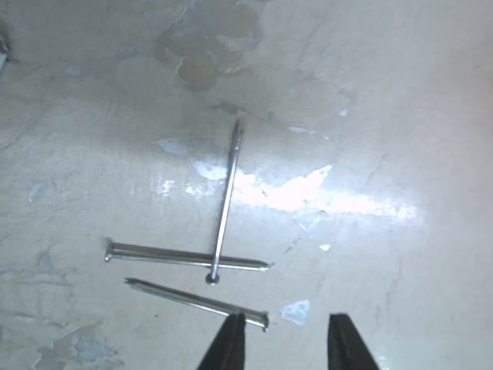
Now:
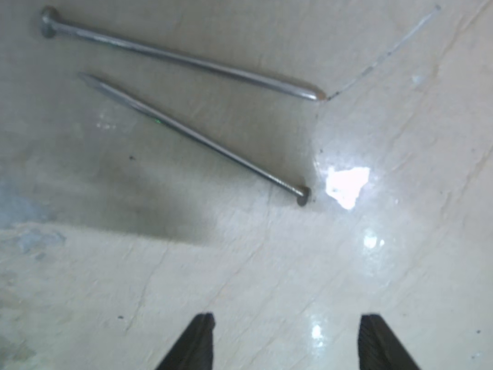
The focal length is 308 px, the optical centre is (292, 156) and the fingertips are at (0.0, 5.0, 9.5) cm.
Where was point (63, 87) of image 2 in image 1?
[117, 287]
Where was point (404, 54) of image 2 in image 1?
[310, 237]
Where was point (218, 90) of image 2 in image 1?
[199, 274]
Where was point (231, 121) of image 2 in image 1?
[211, 288]
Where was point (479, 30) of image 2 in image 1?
[357, 215]
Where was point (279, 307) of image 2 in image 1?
out of view
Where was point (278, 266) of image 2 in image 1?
[262, 366]
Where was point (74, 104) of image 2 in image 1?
[123, 294]
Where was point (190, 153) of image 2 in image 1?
[189, 309]
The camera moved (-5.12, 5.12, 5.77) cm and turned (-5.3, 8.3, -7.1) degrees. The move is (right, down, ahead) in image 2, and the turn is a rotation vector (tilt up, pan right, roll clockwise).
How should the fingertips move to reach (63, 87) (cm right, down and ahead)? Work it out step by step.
Match in image 1: (117, 287)
Lens distortion: small, but non-square pixels can throw off triangulation
Depth by eye ≈ 8.1 cm
Right of the camera = (x - centre x) · depth / focal length = (63 - 292) · 8.1 / 308 = -6.0 cm
Down from the camera = (y - centre y) · depth / focal length = (87 - 156) · 8.1 / 308 = -1.8 cm
Offset = (right, down, depth) - fingertips = (-6.0, -1.8, 8.1) - (0.0, 5.0, 9.5) = (-6.0, -6.8, -1.4) cm
Between the fingers? no
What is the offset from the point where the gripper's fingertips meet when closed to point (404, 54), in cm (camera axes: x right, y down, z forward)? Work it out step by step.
Match in image 1: (310, 237)
Lens distortion: small, but non-square pixels can throw off triangulation
Depth by eye ≈ 9.4 cm
Right of the camera ≈ 3.4 cm
Down from the camera ≈ -2.9 cm
Offset = (right, down, depth) - fingertips = (3.4, -2.9, 9.4) - (0.0, 5.0, 9.5) = (3.4, -7.9, -0.1) cm
Between the fingers? no
